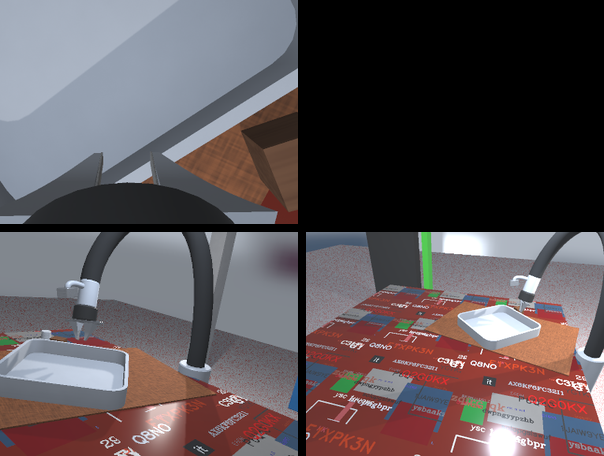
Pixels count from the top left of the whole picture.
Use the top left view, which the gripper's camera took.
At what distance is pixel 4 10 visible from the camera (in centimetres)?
14.8

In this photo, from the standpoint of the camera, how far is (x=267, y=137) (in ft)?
0.44

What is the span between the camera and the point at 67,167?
0.17 meters

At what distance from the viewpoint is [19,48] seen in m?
0.15

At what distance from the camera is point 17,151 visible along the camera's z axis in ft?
0.55

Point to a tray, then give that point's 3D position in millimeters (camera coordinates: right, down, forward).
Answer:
(93,32), at (-39, -55, 148)

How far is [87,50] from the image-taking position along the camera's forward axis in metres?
0.15

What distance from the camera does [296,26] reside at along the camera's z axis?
14.1cm

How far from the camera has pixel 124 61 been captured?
15.1 cm
